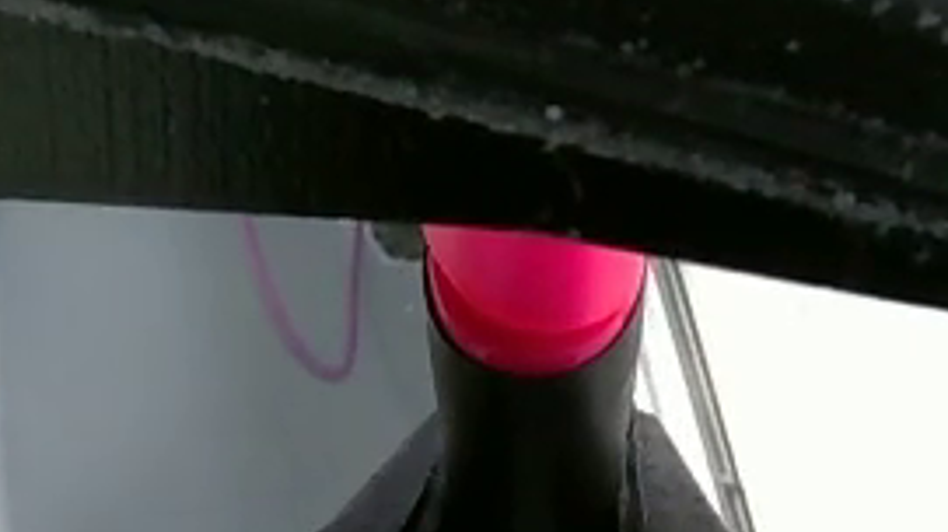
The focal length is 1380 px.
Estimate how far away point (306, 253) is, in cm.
73.8
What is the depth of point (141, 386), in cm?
79.6
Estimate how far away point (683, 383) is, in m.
0.573
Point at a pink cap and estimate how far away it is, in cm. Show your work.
Position in the image: (533, 306)
Endpoints: (434, 292), (632, 317)
Size in the image = sqrt((632 - 434)^2 + (317 - 292)^2) = 200 px
Physical size ≈ 1.5 cm
Distance from the camera = focal length * physical size / size in the image = 1380 * 1.5 / 200 = 10.3 cm
